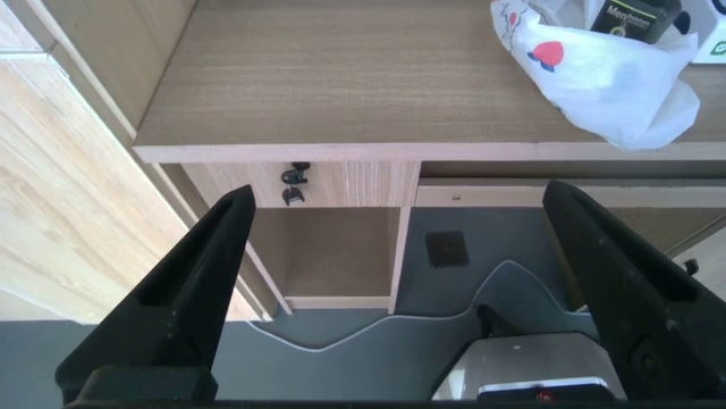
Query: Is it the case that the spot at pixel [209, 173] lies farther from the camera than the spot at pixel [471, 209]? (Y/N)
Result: N
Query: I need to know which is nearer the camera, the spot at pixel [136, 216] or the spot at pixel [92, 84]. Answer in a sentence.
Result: In the comparison between the spot at pixel [136, 216] and the spot at pixel [92, 84], the closer to the camera is the spot at pixel [92, 84].
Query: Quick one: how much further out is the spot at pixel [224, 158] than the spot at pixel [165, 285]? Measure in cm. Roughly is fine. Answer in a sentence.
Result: The spot at pixel [224, 158] sits deeper in the scene than the spot at pixel [165, 285], by 33cm.
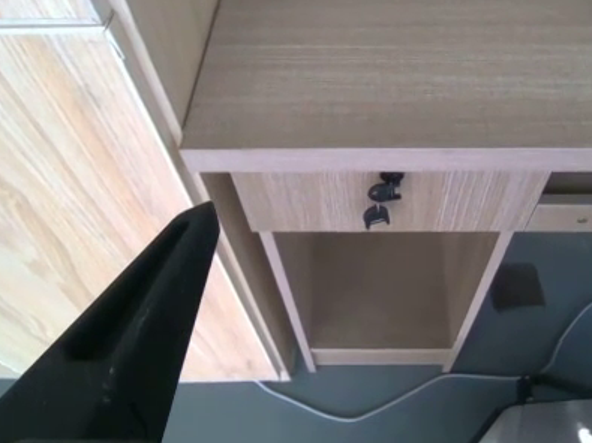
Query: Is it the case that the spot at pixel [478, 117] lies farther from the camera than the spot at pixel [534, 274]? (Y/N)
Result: N
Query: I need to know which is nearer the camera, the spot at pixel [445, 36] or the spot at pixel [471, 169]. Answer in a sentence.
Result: In the comparison between the spot at pixel [445, 36] and the spot at pixel [471, 169], the closer to the camera is the spot at pixel [471, 169].
